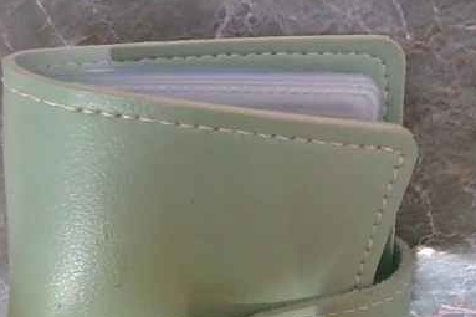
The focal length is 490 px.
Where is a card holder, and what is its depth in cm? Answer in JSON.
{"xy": [204, 203], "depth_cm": 8.5}
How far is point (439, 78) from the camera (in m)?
0.092
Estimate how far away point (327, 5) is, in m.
0.094
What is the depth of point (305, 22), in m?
0.097
